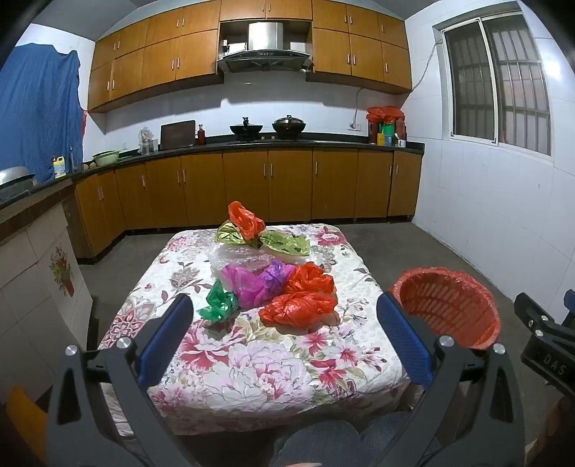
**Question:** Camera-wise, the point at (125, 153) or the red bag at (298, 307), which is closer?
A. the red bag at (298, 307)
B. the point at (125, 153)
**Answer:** A

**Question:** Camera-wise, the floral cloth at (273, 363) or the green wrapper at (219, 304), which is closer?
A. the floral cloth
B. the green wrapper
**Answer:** A

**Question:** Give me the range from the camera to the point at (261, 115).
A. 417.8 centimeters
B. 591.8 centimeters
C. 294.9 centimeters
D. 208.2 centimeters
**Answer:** D

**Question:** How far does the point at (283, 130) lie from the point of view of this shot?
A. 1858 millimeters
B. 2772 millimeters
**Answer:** A

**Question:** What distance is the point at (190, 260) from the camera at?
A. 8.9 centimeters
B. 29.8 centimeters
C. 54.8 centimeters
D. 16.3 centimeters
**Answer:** C

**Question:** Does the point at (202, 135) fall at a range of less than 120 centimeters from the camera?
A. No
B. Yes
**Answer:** A

